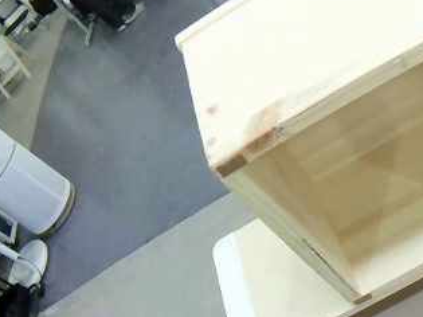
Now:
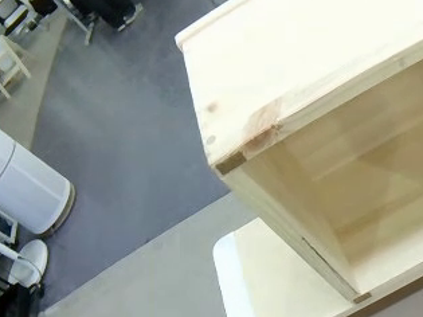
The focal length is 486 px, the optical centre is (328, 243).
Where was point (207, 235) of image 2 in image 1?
[207, 236]
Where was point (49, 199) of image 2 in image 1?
[49, 199]
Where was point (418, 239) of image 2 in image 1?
[419, 240]
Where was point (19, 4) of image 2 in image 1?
[19, 4]
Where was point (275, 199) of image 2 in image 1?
[276, 201]
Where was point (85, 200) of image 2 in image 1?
[85, 201]
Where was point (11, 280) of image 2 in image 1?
[11, 280]
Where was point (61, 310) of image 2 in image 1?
[60, 311]
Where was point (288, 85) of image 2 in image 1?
[289, 86]
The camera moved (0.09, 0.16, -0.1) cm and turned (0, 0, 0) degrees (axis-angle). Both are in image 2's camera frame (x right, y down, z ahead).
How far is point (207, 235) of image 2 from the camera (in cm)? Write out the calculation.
Same point in image 1: (207, 236)
Lens distortion: small
With the camera's turn undone = (207, 236) rotated by (0, 0, 0) degrees = (207, 236)
Shift in y = 236 - 235 = 1 px, too small to triangulate
Estimated depth ≈ 197.9 cm
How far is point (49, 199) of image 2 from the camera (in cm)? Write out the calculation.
Same point in image 1: (49, 199)
Lens distortion: too large to triangulate
Estimated depth ≈ 244.1 cm
